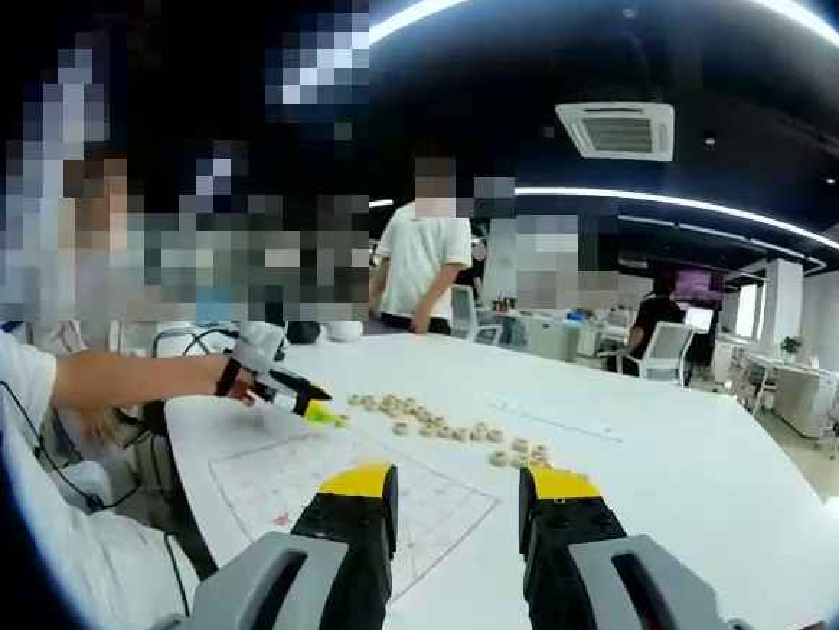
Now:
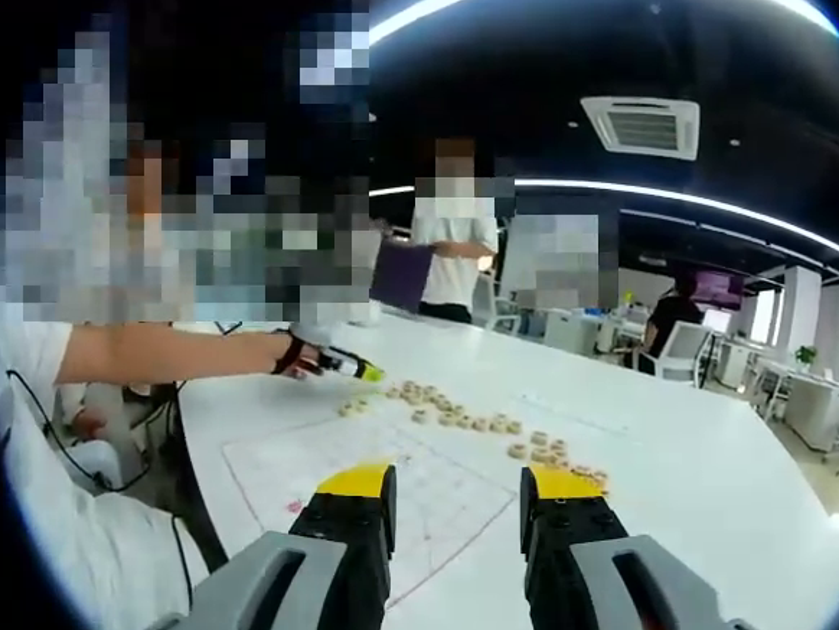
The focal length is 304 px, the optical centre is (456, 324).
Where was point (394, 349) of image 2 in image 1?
[375, 364]
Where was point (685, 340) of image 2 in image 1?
[668, 340]
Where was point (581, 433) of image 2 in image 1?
[563, 437]
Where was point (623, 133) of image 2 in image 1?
[598, 138]
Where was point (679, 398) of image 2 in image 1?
[664, 397]
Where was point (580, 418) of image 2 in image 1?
[561, 423]
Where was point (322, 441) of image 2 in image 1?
[305, 456]
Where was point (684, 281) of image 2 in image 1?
[663, 282]
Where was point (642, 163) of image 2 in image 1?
[618, 167]
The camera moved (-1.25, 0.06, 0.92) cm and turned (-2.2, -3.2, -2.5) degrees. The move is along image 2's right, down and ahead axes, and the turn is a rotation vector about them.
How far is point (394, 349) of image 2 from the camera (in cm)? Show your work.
In image 1: (375, 364)
Lens distortion: small
Corrected for the turn = (375, 364) rotated by (2.2, 3.2, 2.5) degrees = (392, 349)
Parallax in x = 392 − 394 = -2 px, too small to triangulate
Estimated depth ≈ 82.5 cm
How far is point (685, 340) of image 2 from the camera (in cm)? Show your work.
In image 1: (668, 340)
Lens distortion: too large to triangulate
Estimated depth ≈ 180.6 cm
